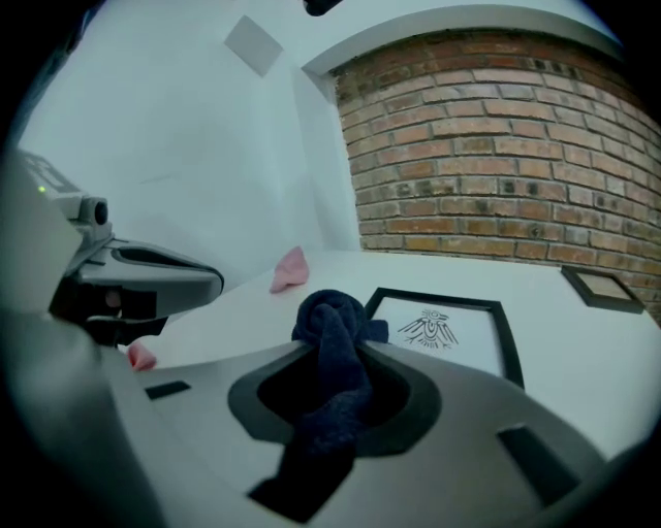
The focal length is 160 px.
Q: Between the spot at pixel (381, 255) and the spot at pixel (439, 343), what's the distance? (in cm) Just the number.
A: 25.6
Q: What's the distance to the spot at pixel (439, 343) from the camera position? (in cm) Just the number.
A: 11.3
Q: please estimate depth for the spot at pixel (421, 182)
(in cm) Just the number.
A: 41.5
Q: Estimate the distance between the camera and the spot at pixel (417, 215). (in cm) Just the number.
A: 46.2
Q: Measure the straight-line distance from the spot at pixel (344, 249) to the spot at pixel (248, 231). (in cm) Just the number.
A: 32.8
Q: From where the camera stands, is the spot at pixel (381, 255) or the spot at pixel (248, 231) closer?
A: spot at pixel (381, 255)
